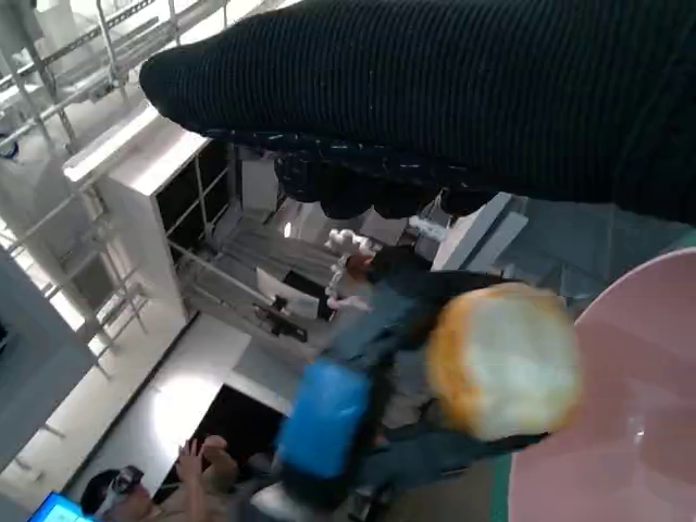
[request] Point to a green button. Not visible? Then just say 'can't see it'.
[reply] can't see it
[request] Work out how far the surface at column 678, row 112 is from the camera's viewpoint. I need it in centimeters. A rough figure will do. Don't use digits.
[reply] Six centimetres
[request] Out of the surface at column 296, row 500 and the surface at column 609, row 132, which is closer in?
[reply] The surface at column 609, row 132
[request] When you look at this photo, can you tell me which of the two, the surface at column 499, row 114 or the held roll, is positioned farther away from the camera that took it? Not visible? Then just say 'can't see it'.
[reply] The held roll
